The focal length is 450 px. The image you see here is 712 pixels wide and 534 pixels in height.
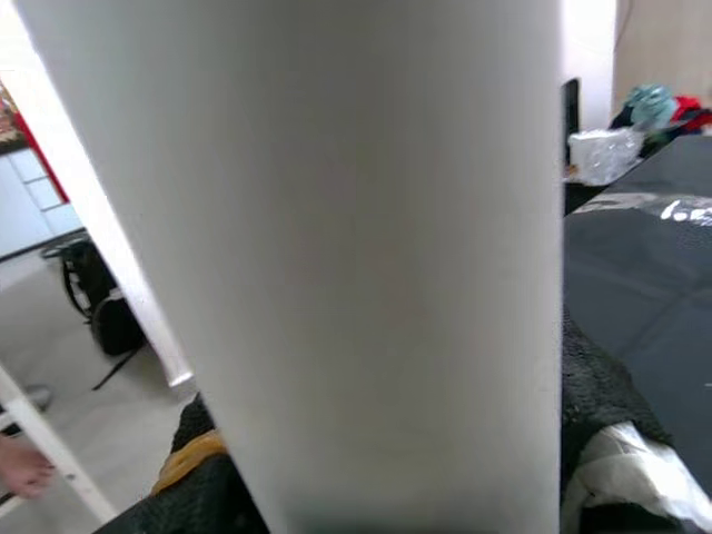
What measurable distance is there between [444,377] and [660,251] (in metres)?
0.390

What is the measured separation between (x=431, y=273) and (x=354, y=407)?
0.016 metres

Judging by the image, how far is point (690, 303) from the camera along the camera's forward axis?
0.304 m

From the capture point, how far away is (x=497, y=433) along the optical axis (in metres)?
0.052

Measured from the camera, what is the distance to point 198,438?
0.066 m

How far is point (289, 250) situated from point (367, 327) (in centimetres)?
1.1

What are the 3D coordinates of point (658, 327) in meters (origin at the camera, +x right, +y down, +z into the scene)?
(0.198, 0.044, 0.294)

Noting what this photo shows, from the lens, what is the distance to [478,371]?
0.160 feet

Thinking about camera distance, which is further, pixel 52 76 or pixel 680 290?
pixel 680 290

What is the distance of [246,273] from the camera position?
52 millimetres

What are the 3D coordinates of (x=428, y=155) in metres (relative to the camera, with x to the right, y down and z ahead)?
(0.006, -0.009, 0.038)

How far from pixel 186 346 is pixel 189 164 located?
0.037 meters

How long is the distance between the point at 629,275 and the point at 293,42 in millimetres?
378

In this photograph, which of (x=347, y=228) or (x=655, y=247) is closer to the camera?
(x=347, y=228)

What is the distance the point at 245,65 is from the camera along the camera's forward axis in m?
0.032

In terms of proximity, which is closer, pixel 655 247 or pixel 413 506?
pixel 413 506

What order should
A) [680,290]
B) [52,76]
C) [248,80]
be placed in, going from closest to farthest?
1. [248,80]
2. [52,76]
3. [680,290]

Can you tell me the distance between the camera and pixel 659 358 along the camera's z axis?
273mm

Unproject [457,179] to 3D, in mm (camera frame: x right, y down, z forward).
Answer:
(9, -7, 39)

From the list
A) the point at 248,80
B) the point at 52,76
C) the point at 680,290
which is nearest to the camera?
the point at 248,80

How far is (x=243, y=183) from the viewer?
35mm

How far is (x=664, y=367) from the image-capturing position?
10.48 inches
